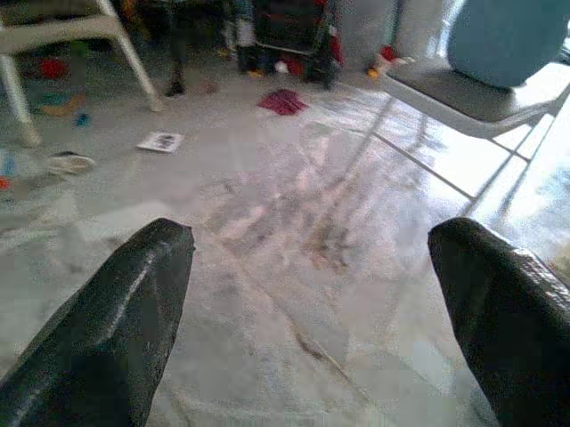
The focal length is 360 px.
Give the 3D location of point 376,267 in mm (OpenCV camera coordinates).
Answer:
(261, 162, 1045)

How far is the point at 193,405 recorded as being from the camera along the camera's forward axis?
0.769 meters

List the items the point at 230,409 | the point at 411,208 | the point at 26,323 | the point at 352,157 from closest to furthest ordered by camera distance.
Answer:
the point at 230,409 → the point at 26,323 → the point at 411,208 → the point at 352,157

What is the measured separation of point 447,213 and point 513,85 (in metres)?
0.433

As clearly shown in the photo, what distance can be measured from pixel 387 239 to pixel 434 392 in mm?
445

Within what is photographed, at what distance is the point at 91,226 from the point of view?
1.104 meters

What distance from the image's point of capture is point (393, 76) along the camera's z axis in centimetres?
101.4

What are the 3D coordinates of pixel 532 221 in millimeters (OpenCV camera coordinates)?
(832, 35, 1218)

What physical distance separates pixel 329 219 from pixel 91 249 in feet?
2.358

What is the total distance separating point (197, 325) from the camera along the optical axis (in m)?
0.895

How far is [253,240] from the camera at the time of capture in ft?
3.585

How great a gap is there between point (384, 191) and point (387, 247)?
0.855 ft

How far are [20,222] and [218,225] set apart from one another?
60.4cm

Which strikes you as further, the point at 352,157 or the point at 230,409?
the point at 352,157

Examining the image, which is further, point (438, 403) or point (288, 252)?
point (288, 252)

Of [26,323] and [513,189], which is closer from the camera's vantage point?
[26,323]

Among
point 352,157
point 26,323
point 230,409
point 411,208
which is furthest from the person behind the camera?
point 352,157

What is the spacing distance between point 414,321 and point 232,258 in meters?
0.521

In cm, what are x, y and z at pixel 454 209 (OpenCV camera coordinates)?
(57.8, -0.7, 123.7)

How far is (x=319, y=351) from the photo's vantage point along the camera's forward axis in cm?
86.6

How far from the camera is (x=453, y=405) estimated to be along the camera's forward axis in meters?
0.803

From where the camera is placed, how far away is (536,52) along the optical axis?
2.959 feet

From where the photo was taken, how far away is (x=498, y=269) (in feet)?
0.238
